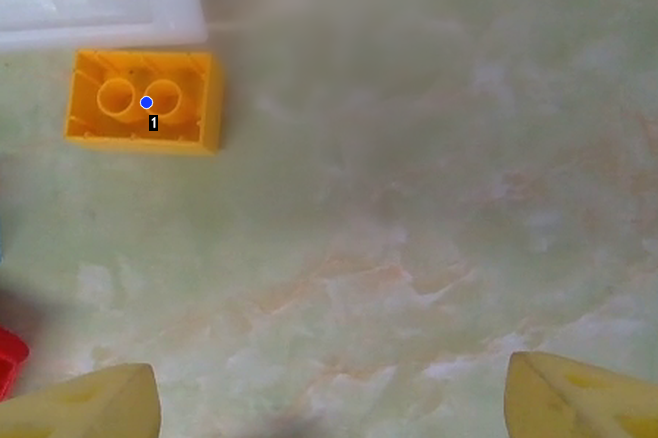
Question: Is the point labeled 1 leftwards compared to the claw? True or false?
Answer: true

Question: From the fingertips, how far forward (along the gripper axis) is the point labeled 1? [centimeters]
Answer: approximately 11.2 centimetres

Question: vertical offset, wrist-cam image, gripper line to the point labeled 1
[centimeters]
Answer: 1.0 centimetres up

